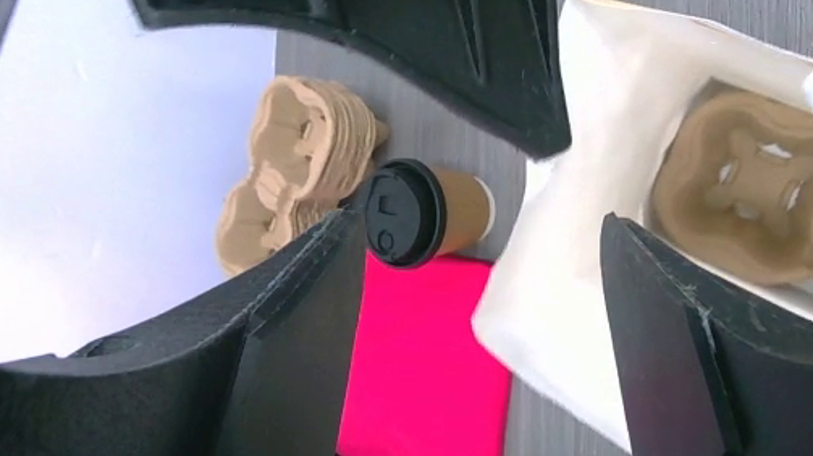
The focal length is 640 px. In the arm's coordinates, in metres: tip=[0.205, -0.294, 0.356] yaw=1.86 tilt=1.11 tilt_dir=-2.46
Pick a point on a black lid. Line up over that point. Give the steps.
Black lid: at (406, 214)
Where the gripper would land: (798, 215)
Error right in the image ≈ -0.255 m
Error up in the image ≈ 0.002 m
Image right, in the arm's axes = (cos(yaw), sin(yaw)) = (cos(1.86), sin(1.86)) = (-0.285, 0.958)
Image up, in the arm's axes = (-sin(yaw), cos(yaw)) = (-0.958, -0.285)
Move = error right × image right + error up × image up = -0.255 × (-0.285, 0.958) + 0.002 × (-0.958, -0.285) = (0.071, -0.245) m
Goal = tip + move = (0.205, -0.294) + (0.071, -0.245) = (0.276, -0.539) m
Length of the move = √(0.071² + (-0.245)²) = 0.255 m
Lined up before the move (within 0.02 m)? 0.255 ≥ 0.02, so no
